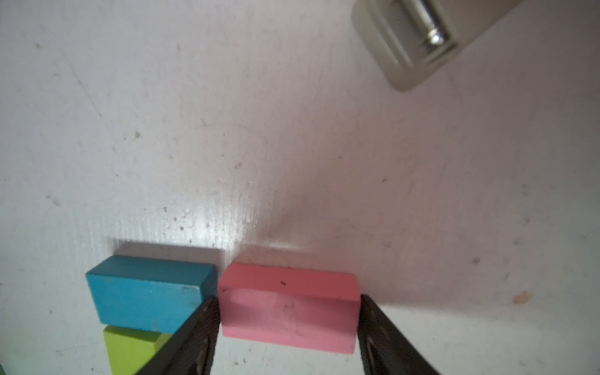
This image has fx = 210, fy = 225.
What's the left-right separation from the fingertips to the yellow-green block at (132, 345) (cm)? Answer in a sentence.
For the fingers to line up with the yellow-green block at (132, 345), the hand should shift 8.6 cm to the left.

What's the left-right separation from the fingertips to the blue block at (147, 293) (cm)? Answer in a sentence.
For the fingers to line up with the blue block at (147, 293), the hand should shift 6.8 cm to the left.

I need the distance from the fingertips to the pink block at (286, 306). Use cm. Answer in a sentence.
From the fingertips, the distance to the pink block at (286, 306) comes to 1.0 cm.

Should the arm shift up or down, in the image from its camera, to be aimed at the yellow-green block at (132, 345)? Answer in a sentence.
For the jaws to point directly at the yellow-green block at (132, 345), the camera frame direction is down.

